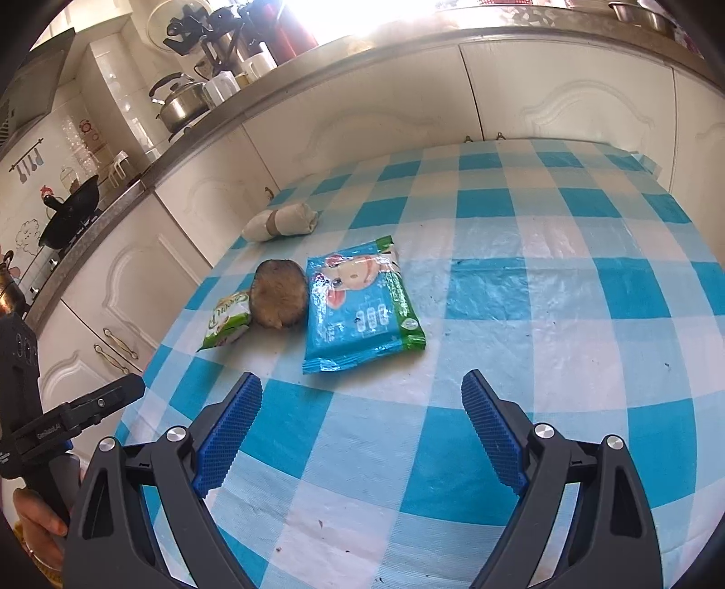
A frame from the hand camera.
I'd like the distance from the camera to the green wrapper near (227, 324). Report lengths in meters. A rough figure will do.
0.20 meters
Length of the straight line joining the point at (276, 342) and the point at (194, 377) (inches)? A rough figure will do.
4 inches
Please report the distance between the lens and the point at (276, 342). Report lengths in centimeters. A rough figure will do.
21 centimeters
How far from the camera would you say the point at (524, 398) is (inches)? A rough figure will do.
5 inches
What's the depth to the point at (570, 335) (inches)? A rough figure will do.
5 inches
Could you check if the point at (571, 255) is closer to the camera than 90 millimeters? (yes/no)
no
